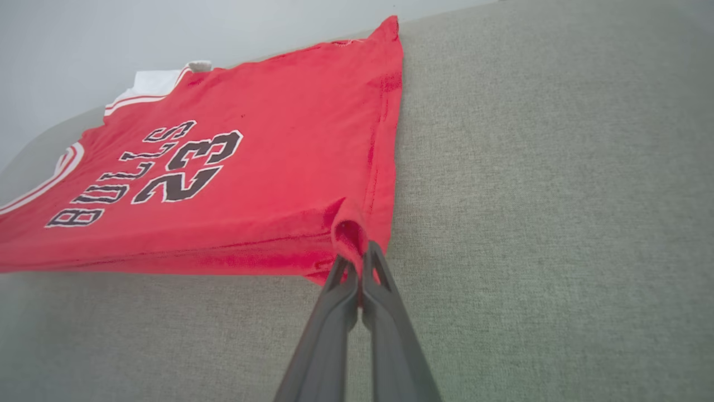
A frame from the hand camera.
[request] What distance separates the surface at <111, 297> from the camera? Answer in centimeters. Roughly is fine.
[reply] 22
[request] In this picture, how far from the camera is the surface at <460, 327>? Answer in centimeters. Roughly is fine.
[reply] 15
[request] Please report the distance between the lens and the surface at <511, 48>. Answer in centimeters. Roughly is fine.
[reply] 25
